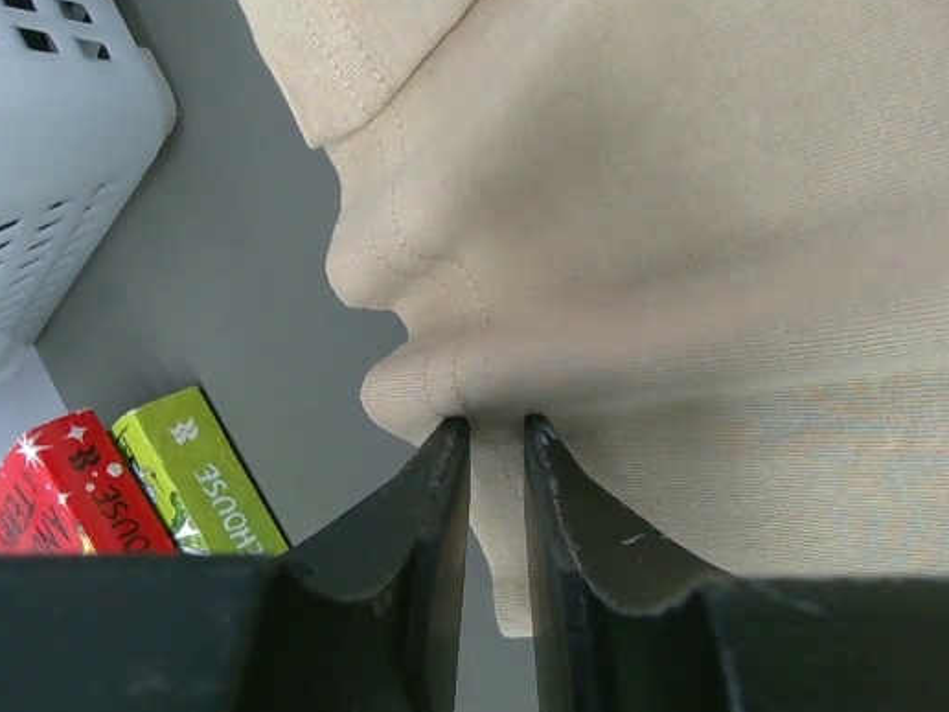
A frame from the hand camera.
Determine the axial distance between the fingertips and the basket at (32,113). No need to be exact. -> 2 in
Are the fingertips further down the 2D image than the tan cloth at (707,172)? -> Yes
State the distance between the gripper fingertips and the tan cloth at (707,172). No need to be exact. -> 3 in
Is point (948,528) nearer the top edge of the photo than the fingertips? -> No
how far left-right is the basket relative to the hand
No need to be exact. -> Left: 4 in
